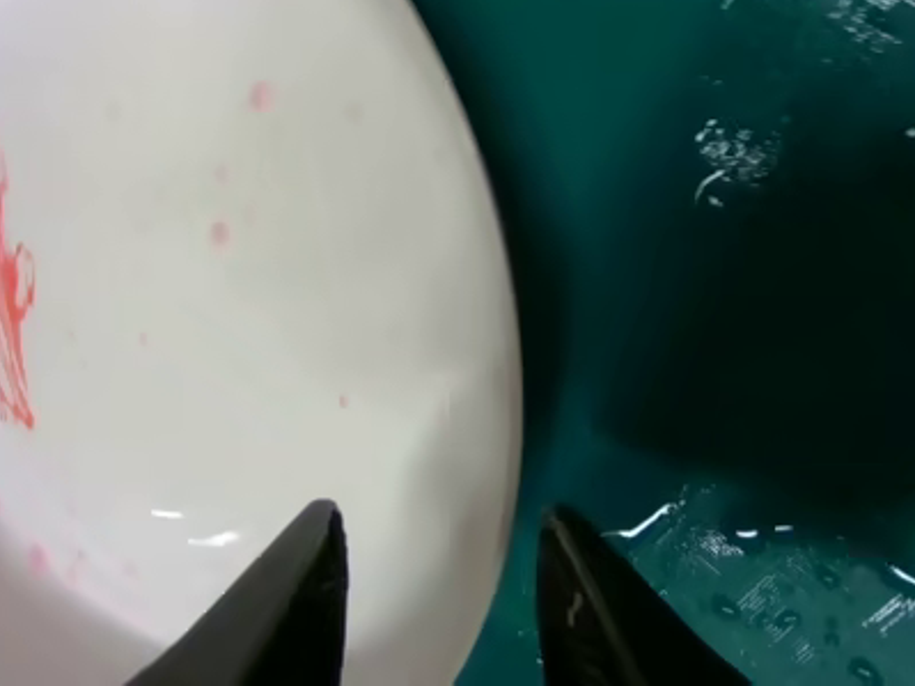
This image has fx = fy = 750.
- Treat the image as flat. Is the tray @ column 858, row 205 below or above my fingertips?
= above
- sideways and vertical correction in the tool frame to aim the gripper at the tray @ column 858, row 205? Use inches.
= right 2.1, then up 1.5
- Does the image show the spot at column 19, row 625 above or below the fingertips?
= below
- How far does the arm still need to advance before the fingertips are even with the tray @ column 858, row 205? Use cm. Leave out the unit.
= 1.8
